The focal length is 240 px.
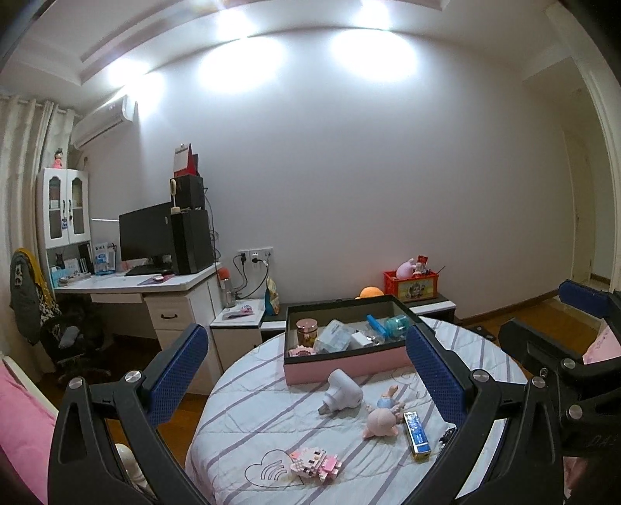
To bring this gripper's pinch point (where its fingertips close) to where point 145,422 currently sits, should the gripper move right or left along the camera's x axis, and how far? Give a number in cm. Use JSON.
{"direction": "left", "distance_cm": 4.3}

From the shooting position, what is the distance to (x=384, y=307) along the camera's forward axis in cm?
58.9

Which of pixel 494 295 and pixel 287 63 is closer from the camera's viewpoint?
pixel 287 63

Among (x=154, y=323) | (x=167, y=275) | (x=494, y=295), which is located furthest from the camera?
(x=494, y=295)

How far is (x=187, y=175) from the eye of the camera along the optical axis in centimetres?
122.8

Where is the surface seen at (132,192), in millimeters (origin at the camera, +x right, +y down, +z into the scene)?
(-1401, -519, 1525)

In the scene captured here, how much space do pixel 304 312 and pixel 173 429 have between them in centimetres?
109.5

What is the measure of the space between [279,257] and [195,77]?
5.274 feet

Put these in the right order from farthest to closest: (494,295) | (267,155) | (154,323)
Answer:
1. (494,295)
2. (267,155)
3. (154,323)

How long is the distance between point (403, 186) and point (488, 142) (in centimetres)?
99.9

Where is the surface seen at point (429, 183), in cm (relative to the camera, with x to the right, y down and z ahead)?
(87.4, -50.7, 146.9)

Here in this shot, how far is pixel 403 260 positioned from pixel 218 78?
1931mm

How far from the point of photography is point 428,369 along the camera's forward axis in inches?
3.18

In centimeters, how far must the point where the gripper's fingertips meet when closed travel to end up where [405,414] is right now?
25.6

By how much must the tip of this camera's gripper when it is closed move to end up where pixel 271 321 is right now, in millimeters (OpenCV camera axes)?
(-193, 344, 1209)

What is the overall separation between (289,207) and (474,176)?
4.753 feet

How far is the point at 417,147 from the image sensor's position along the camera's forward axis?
4.687 feet

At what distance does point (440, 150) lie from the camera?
1.43m

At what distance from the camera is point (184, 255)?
4.065ft

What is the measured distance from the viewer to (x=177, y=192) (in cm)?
122.8

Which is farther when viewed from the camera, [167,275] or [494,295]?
[494,295]

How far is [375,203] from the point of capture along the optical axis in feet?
4.93

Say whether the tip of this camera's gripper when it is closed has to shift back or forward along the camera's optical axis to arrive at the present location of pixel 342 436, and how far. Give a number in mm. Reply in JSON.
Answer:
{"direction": "forward", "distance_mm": 113}

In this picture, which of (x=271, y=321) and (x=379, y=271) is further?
(x=379, y=271)

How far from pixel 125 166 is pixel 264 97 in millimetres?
1291

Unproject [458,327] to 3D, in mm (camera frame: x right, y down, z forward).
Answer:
(359, 167, 455)

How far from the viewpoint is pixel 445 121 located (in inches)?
54.42
